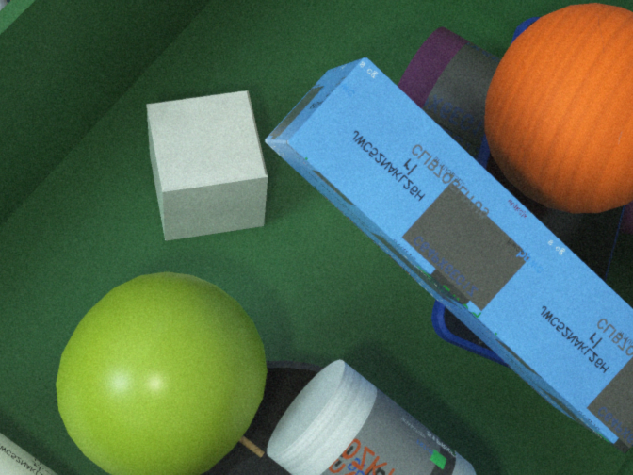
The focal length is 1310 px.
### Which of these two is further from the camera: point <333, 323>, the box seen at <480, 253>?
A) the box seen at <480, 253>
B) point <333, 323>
B) point <333, 323>

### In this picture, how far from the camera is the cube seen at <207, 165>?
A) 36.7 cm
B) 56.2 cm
B) 56.2 cm

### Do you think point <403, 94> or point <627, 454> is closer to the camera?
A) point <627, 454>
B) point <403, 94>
B) point <403, 94>

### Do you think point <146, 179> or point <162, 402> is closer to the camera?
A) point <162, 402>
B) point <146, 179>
A) point <162, 402>

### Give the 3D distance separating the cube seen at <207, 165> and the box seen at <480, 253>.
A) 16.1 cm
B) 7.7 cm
A) 16.1 cm

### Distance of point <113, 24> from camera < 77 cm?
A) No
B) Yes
B) Yes

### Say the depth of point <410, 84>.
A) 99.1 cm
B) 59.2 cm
B) 59.2 cm

